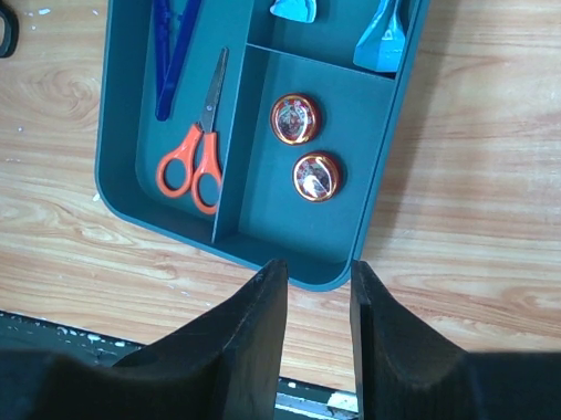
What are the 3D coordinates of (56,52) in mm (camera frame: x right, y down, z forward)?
(-134, -96, 305)

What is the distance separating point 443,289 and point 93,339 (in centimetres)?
24.9

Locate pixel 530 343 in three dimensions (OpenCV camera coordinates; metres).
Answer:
(0.125, 0.067, 0.225)

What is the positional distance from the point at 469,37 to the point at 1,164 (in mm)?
313

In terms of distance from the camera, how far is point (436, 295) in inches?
9.45

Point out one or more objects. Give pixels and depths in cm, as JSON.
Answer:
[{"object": "teal tray", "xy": [314, 234], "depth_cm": 25.8}]

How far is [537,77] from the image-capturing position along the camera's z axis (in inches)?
7.78

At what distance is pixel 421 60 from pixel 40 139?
24.8cm

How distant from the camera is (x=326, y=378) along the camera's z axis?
0.919 feet

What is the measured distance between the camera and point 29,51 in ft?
1.029

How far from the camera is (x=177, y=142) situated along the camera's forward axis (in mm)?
281

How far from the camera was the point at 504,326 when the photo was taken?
9.01 inches

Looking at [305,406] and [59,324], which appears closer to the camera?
[305,406]

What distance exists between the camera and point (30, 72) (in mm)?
318

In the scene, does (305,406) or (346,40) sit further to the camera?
(305,406)

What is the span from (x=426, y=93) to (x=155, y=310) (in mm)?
219

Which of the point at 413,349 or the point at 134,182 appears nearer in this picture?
the point at 413,349

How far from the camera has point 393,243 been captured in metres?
0.243
